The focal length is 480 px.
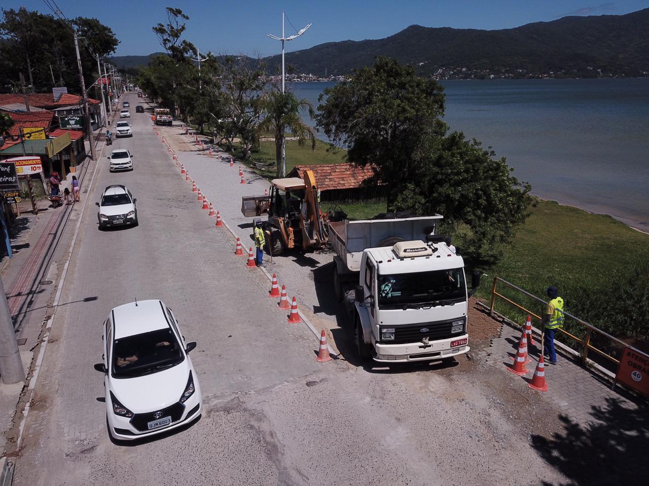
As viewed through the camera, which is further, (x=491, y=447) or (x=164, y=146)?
(x=164, y=146)

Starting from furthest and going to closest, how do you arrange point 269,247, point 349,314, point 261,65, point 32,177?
point 261,65 → point 32,177 → point 269,247 → point 349,314

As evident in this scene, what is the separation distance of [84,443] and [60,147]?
2657 cm

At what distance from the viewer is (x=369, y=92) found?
53.0 feet

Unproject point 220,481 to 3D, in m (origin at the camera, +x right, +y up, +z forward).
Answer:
(-1.54, -3.52, 7.05)

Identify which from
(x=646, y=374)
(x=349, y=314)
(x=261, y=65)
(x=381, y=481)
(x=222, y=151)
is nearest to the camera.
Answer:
(x=381, y=481)

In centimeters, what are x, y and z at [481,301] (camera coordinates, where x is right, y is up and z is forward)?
(445, -167, 1351)

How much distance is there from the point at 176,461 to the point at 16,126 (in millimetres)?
31109

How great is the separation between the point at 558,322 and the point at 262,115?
104 ft

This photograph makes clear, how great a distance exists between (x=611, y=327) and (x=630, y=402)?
4.86 meters

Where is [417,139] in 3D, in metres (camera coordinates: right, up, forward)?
(3.03, 3.40, 15.67)

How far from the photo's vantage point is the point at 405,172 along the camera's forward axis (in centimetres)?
1661

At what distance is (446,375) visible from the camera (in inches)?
379

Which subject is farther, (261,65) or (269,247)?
(261,65)

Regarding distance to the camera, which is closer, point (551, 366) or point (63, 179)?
point (551, 366)

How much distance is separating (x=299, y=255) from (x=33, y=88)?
63764 mm

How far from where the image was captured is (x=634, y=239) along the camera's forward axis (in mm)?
24359

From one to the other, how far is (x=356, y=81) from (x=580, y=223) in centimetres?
1823

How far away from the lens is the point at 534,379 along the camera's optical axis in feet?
30.4

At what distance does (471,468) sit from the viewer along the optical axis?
287 inches

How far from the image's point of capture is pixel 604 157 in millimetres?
53375

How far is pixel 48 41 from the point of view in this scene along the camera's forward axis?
7881 centimetres

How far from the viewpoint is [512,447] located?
25.3ft
